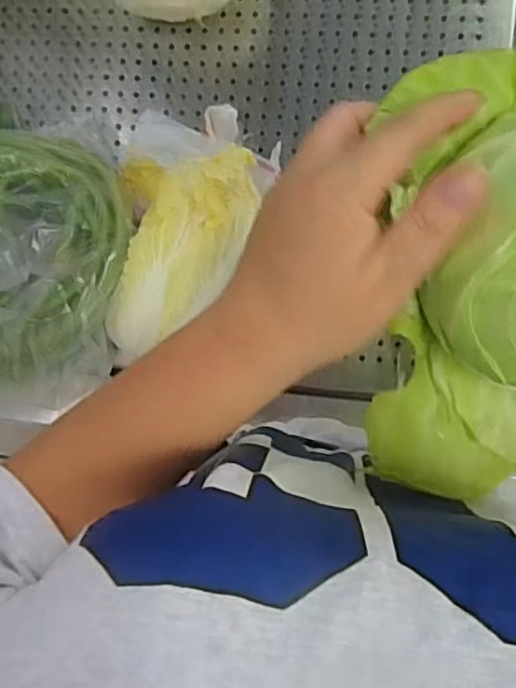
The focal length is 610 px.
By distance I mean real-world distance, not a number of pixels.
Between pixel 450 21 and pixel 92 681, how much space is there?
22.13 inches

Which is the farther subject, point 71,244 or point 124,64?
point 124,64

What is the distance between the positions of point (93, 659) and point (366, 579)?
0.302 ft

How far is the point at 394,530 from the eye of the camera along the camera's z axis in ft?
0.792

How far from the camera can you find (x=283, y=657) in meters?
0.186

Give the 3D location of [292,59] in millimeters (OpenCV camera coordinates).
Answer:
(32, -260, 552)

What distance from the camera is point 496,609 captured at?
0.204m

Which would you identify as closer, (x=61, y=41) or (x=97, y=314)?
(x=97, y=314)

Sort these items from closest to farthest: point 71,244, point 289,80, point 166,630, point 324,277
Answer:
point 166,630, point 324,277, point 71,244, point 289,80

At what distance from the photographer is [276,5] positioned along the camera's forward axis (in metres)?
0.548

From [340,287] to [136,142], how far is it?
15.64 inches

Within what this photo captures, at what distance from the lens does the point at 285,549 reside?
0.720 feet

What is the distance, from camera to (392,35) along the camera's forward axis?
539mm

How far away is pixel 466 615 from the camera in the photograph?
0.203 meters

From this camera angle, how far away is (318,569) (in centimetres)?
21.3

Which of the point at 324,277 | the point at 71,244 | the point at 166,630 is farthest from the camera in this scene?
the point at 71,244

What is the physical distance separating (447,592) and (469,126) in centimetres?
18.0

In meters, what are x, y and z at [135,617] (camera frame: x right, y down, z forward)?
(-0.038, 0.085, 0.192)

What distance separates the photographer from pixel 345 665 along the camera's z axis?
0.617 feet

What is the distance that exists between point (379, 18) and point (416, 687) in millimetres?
531

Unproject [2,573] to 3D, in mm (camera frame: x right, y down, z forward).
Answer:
(-112, 100, 265)

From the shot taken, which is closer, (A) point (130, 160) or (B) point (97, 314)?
(B) point (97, 314)

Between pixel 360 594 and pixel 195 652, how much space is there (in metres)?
0.058
